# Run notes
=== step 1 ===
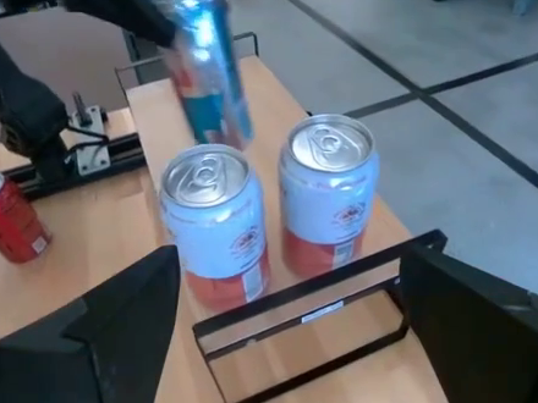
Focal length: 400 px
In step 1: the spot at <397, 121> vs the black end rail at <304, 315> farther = the spot at <397, 121>
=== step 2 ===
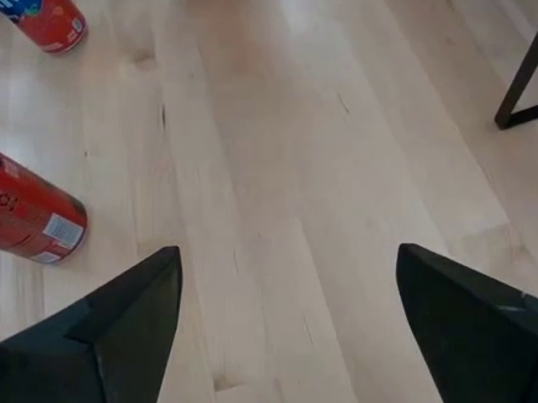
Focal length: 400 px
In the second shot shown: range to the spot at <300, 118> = 354 mm
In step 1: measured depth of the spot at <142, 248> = 538 mm
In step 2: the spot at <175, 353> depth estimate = 297 mm
